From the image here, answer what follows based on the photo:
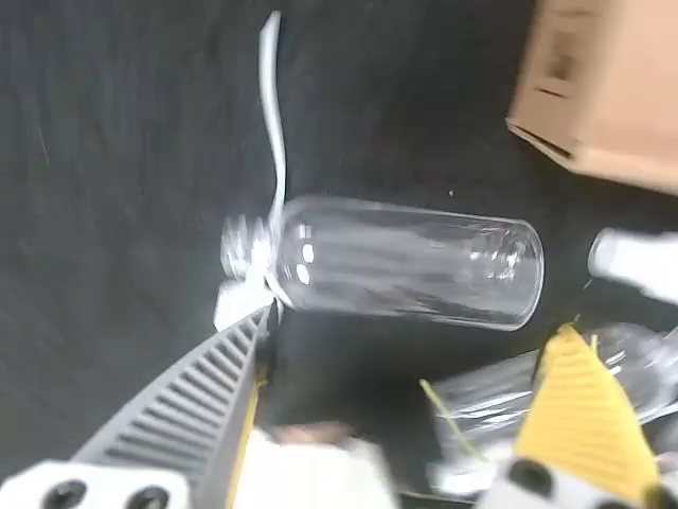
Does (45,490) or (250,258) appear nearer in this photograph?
(45,490)

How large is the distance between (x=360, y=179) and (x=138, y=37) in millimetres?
104

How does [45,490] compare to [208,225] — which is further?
[208,225]

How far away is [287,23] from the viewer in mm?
185

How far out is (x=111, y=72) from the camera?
0.634 feet

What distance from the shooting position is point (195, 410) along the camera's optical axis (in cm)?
9.6

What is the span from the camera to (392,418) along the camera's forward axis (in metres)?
0.23

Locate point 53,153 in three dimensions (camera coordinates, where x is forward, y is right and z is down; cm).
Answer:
(20.3, -12.0, -4.4)

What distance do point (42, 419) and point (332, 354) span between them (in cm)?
15.1

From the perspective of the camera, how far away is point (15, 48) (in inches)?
7.51

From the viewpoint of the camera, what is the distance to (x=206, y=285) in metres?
0.22

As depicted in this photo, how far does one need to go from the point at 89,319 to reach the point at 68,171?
0.07 meters

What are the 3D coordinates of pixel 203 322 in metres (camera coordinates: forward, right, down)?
(0.223, -0.062, 0.030)

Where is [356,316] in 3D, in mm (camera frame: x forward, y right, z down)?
(217, 8, 26)

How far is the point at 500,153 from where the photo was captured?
0.20 m

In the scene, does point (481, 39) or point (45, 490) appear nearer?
point (45, 490)

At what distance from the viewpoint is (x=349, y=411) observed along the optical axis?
0.23 meters

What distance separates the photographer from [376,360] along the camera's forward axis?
224 millimetres

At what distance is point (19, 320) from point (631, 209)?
276 mm

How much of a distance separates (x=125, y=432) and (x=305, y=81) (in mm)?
148

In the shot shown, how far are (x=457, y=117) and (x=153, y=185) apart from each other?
130 millimetres
